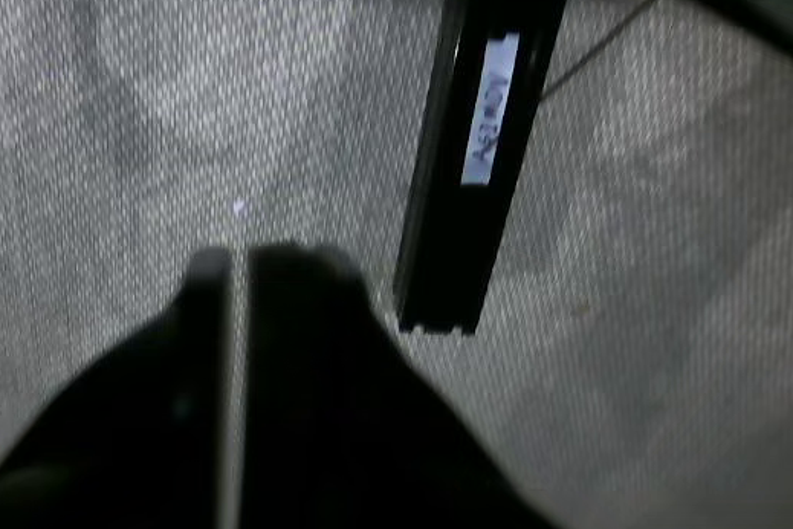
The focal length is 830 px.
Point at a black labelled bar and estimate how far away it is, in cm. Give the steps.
Pixel: (495, 112)
Edges: (432, 71), (540, 93)
Apparent size = √((540 − 432)² + (93 − 71)²) = 110 px
Physical size ≈ 7.7 cm
Distance from the camera = focal length × physical size / apparent size = 830 × 7.7 / 110 = 58.1 cm
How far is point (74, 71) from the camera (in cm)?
61.3
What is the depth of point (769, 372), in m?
0.75
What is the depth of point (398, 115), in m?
0.62
